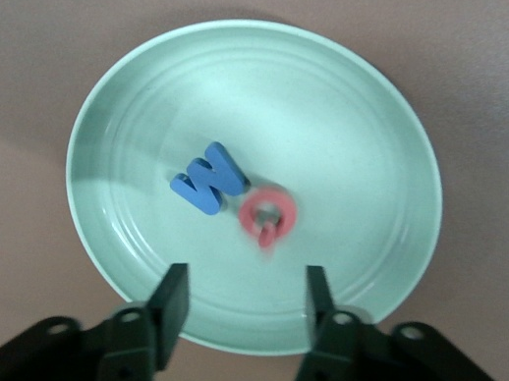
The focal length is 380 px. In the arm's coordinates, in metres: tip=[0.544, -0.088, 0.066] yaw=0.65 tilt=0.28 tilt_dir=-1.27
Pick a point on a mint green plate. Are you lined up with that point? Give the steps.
Mint green plate: at (311, 123)
Spot straight below the gripper: (262, 221)
Gap right in the image ≈ 0.027 m
Gap up in the image ≈ 0.059 m
Image right, in the arm's axes = (cos(yaw), sin(yaw)) = (cos(0.65), sin(0.65)) = (0.796, 0.605)
Image up, in the arm's axes = (-sin(yaw), cos(yaw)) = (-0.605, 0.796)
Move = gap right × image right + gap up × image up = 0.027 × (0.796, 0.605) + 0.059 × (-0.605, 0.796) = (-0.014, 0.063) m
Goal = tip + move = (0.544, -0.088) + (-0.014, 0.063) = (0.530, -0.025) m
Length of the move = √((-0.014)² + 0.063²) = 0.065 m
Lined up (within 0.02 m)? 0.065 ≥ 0.02, so no
